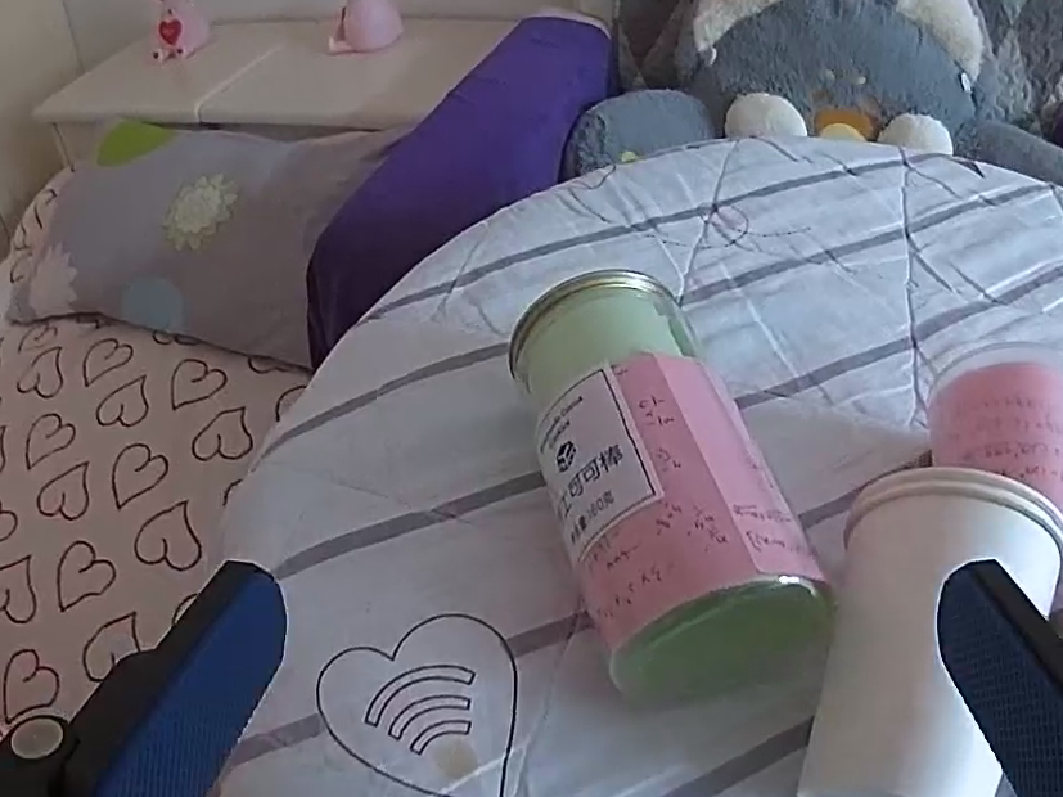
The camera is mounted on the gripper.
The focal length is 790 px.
Q1. If the items were listed from top to bottom as they appear in the image, would the white paper cup at [897, 755] come before the tall jar?
A1. no

Q2. Moving at the same steady speed straight from the camera, which could the gripper reach first, the grey plush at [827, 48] or the tall jar?
A2. the tall jar

Q3. Supposing the image were spun a quarter turn twice, would the tall jar lie to the left or right of the white paper cup at [897, 755]?
A3. right

Q4. If the picture stays fixed, which way must the frame move to put the tall jar in the centre, right or left?
A4. right

Q5. With a depth crop keeping only points farther than some threshold, which of the white paper cup at [897, 755] or the grey plush could be kept while the other is removed?
A5. the grey plush

Q6. Would `dist(the white paper cup at [897, 755]) > dist(the pink cup at [1005, 406])` evaluate to true, with dist measured from the camera?
A6. no

